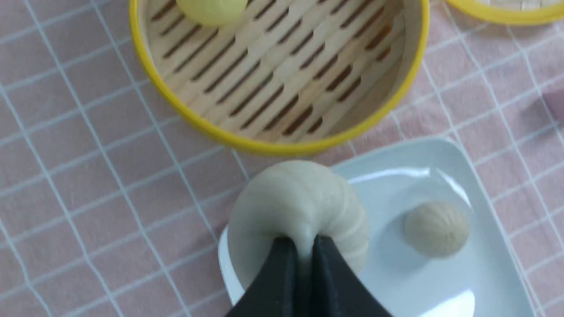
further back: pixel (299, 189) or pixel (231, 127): pixel (231, 127)
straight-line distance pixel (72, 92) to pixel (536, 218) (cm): 42.4
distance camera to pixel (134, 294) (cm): 32.7
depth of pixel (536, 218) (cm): 37.2
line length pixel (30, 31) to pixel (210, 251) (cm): 23.2
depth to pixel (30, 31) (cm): 32.4
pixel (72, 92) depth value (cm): 32.6
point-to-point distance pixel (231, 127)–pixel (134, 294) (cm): 15.9
